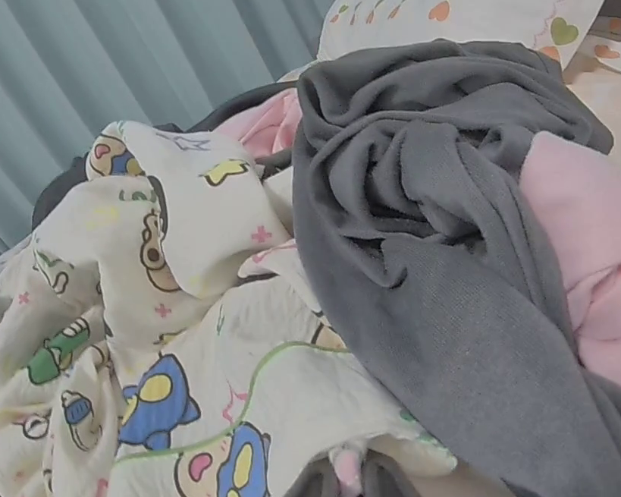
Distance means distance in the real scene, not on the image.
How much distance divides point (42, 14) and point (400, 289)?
1407 mm

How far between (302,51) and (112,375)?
1245 mm

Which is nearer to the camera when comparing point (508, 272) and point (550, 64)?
point (508, 272)

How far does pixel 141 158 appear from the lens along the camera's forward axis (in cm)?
18.6

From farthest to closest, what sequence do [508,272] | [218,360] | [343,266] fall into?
[218,360], [343,266], [508,272]

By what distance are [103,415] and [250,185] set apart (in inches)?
4.93

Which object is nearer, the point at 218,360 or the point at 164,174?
the point at 218,360

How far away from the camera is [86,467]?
0.131 metres

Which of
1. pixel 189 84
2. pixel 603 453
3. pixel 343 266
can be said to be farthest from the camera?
pixel 189 84

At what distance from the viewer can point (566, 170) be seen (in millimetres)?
92

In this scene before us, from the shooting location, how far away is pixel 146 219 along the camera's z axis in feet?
0.618

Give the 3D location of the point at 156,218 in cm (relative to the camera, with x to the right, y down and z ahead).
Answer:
(-7.8, -1.5, 19.2)

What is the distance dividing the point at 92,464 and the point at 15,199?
1.486 m

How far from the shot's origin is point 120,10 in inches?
39.71

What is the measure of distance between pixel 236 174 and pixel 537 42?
9.99 inches

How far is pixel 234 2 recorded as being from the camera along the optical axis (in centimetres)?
107.9

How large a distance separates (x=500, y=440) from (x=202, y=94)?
1279 millimetres

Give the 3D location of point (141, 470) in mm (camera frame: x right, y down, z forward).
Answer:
(-63, 80, 125)

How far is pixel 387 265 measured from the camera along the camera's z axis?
0.368 feet

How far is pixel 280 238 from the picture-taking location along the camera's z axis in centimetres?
15.2

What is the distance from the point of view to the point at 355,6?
58.1cm

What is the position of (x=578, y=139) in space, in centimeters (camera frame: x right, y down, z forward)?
(9.3, -3.9, 11.6)
